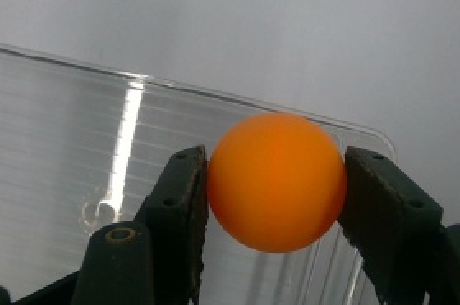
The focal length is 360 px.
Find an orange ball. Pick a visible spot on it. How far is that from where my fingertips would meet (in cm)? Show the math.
Where the fingertips would meet: at (275, 176), depth: about 11.4 cm
Orange ball: at (276, 172), depth: about 8.1 cm
Forward = object depth - fingertip depth = 8.1 - 11.4 = -3.3 cm
Right of the fingertips: about -0.2 cm
Down from the fingertips: about -0.3 cm
Straight-line distance = sqrt(forward^2 + right^2 + down^2) = sqrt((-3.3)^2 + (-0.2)^2 + (-0.3)^2) = 3.3 cm
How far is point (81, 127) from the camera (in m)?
0.21
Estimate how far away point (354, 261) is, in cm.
21.2
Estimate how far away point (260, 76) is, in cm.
20.3
